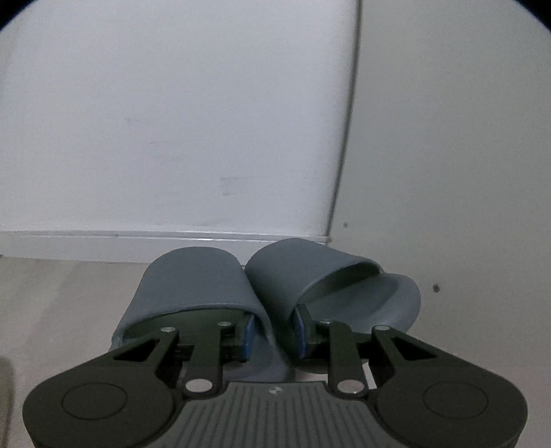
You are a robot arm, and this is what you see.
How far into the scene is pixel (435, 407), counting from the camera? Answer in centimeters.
About 4.0 cm.

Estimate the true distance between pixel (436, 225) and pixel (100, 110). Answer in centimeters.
Estimated: 57.8 cm.

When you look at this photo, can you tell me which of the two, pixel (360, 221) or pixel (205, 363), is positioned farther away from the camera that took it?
Pixel (360, 221) is further.

